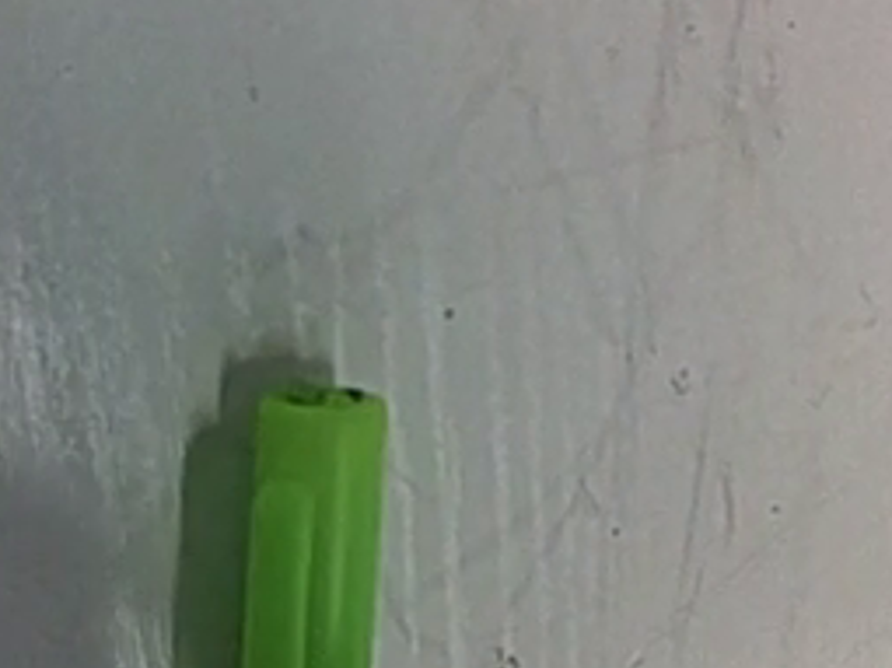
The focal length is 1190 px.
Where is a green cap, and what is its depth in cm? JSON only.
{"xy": [323, 438], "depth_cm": 9.6}
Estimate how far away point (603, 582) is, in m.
0.127
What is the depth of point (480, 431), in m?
0.115
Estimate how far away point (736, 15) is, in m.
0.125
